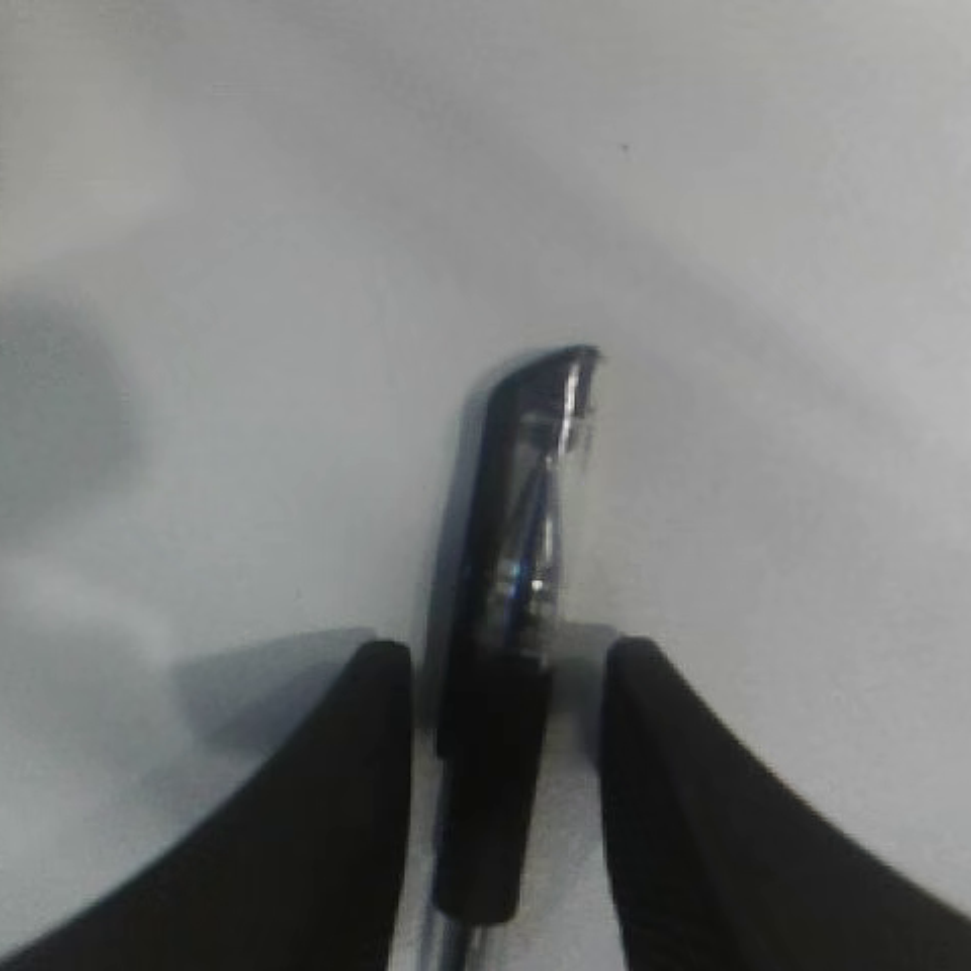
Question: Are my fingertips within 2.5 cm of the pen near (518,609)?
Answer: Yes.

